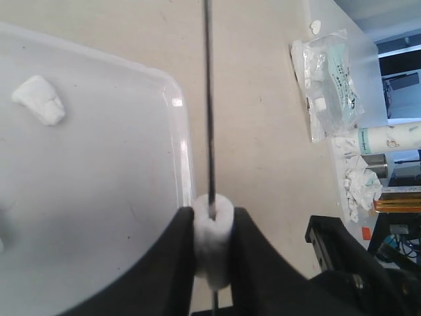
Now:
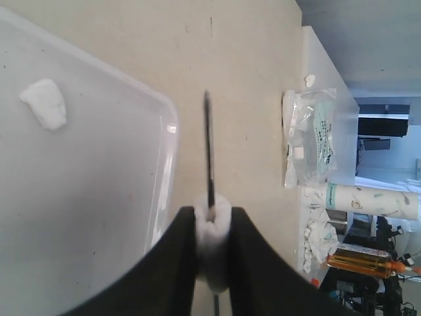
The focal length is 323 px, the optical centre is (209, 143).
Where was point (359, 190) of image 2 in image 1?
[392, 128]
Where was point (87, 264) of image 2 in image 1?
[124, 249]
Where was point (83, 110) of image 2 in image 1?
[80, 100]
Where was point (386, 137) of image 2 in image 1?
[413, 71]
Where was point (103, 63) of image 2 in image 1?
[89, 49]
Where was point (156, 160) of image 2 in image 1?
[170, 137]
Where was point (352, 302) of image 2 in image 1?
[411, 245]
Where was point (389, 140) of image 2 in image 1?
[416, 74]
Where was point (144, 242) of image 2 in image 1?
hidden
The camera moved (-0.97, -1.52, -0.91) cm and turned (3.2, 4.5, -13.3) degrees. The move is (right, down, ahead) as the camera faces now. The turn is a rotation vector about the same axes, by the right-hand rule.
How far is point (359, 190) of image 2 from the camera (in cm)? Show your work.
Same point in image 1: (392, 128)
Lens distortion: small
With the camera's turn undone = (392, 128) rotated by (-3.2, -4.5, 13.3) degrees = (357, 184)
Shift in y = 184 - 190 = -6 px, too small to triangulate
Estimated depth ≈ 80.5 cm
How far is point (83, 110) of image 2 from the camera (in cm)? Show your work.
Same point in image 1: (80, 100)
Lens distortion: small
With the camera's turn undone = (80, 100) rotated by (-3.2, -4.5, 13.3) degrees = (63, 85)
Shift in y = 85 - 110 = -25 px
Pixels from centre = 85 - 143 = -58 px
Depth = (focal length × move down - pixels from centre × move ahead) / shift = (323 × (-1.52) - (-58) × (-0.91)) / (-25) = (-490.96 - 52.78) / (-25) = -543.74 / (-25) = 21.7 cm
